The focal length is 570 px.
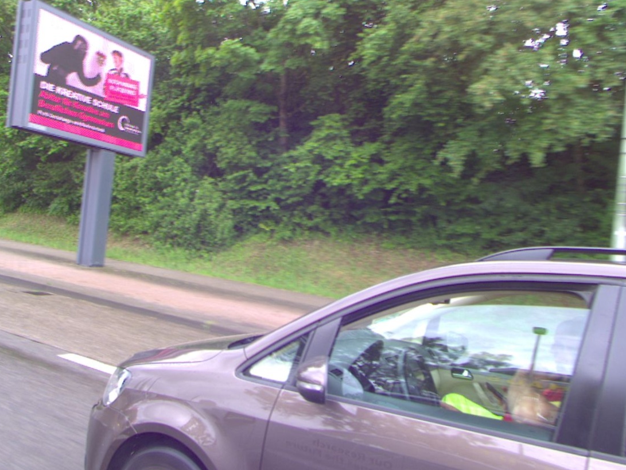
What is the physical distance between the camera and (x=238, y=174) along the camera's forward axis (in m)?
17.9

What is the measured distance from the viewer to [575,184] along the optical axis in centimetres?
1801

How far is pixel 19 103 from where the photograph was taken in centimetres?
1234

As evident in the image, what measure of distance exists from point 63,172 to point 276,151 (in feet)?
30.2

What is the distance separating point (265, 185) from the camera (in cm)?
1833

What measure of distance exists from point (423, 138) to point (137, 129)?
7.76 m

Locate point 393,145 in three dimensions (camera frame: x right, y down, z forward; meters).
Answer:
(2.19, -2.36, 15.71)

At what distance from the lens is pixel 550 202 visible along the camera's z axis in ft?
57.7

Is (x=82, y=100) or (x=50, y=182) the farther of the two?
(x=50, y=182)

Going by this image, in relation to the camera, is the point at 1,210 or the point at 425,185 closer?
the point at 425,185

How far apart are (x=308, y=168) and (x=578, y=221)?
716 cm

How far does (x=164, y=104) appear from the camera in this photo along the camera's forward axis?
20176mm

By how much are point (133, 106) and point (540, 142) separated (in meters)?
10.1

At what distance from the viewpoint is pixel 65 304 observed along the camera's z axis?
9343mm

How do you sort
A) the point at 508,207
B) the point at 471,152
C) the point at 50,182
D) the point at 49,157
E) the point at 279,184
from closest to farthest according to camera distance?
the point at 471,152, the point at 508,207, the point at 279,184, the point at 50,182, the point at 49,157

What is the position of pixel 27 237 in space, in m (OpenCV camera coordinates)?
(-11.35, 0.07, 21.83)

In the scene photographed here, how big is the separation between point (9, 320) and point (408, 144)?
426 inches

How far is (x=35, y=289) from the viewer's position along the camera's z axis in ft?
35.3

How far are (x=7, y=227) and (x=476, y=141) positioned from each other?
19636 mm

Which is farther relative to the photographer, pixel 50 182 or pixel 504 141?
pixel 50 182

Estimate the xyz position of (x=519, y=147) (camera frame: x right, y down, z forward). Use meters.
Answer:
(4.40, -1.80, 12.48)

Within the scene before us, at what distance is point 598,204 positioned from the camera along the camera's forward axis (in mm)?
14815

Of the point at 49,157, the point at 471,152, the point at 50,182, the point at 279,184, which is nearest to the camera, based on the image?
the point at 471,152
